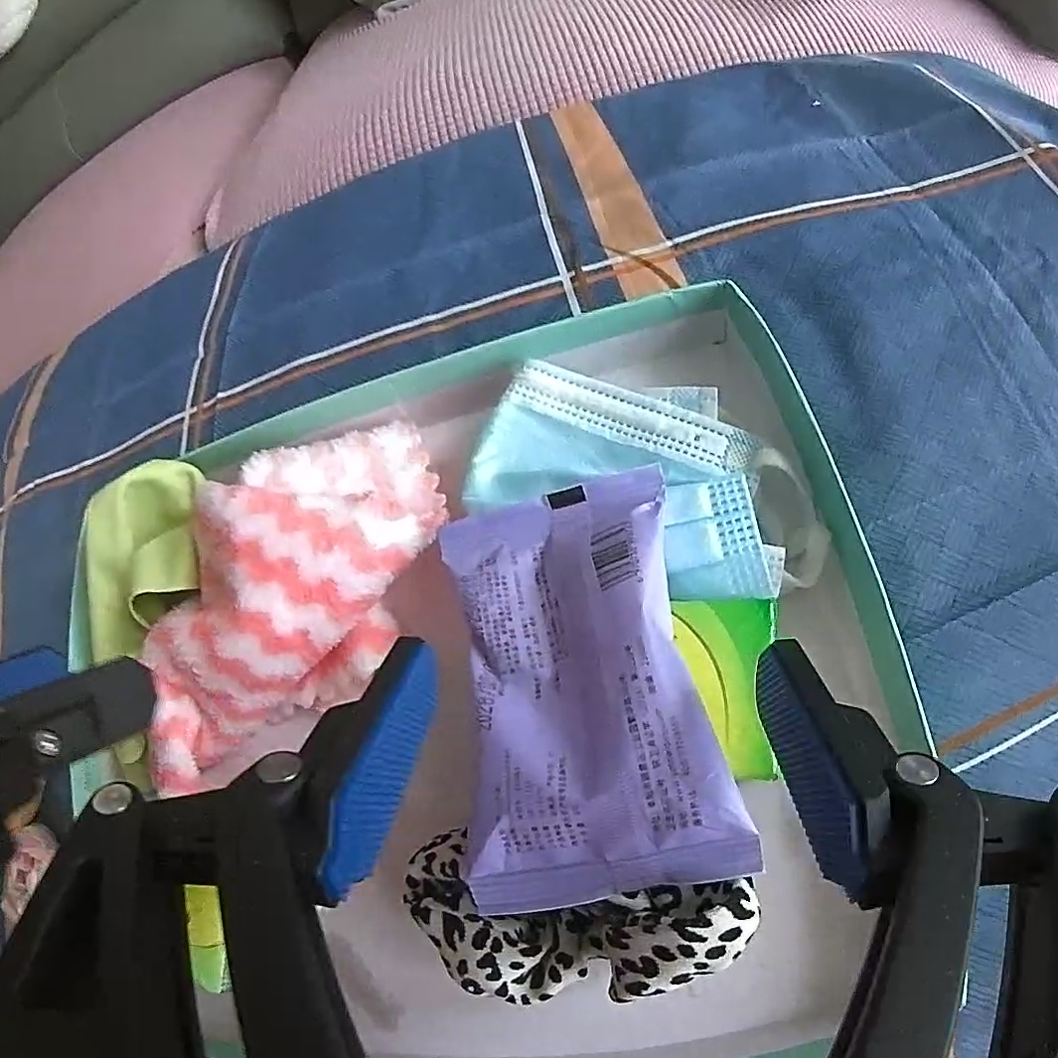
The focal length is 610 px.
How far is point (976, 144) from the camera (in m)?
0.22
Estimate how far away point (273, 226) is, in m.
0.32
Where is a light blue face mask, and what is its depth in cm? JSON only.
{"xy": [560, 428], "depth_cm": 18.7}
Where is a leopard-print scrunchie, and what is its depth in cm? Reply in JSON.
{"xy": [666, 935], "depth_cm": 9.8}
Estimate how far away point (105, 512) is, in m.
0.17
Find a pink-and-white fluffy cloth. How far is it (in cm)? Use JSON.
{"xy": [301, 545], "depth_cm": 15.7}
